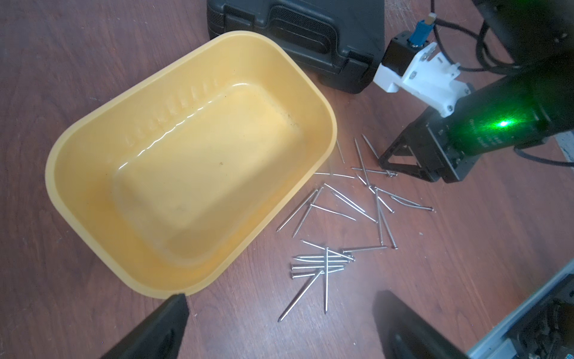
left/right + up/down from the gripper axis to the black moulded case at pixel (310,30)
3.8 centimetres right and 13.9 centimetres up
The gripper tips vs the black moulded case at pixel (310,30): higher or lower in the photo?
lower
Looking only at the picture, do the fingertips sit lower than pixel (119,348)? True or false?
false
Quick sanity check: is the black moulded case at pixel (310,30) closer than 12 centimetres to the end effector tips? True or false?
false
